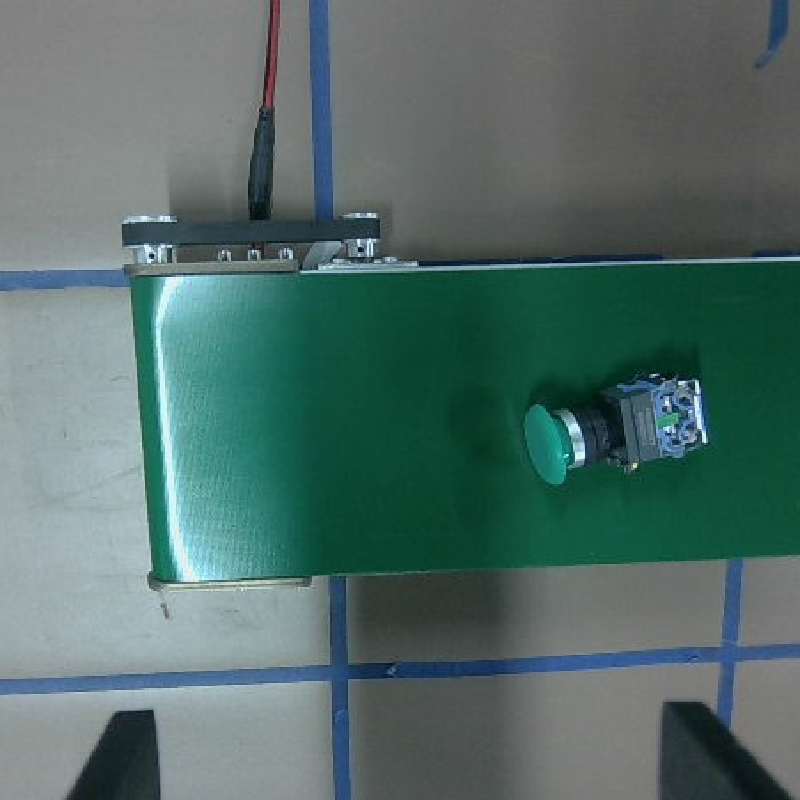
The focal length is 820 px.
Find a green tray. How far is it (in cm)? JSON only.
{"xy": [330, 415], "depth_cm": 39.4}
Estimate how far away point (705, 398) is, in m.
0.403
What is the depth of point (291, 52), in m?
0.429
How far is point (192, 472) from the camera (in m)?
0.395
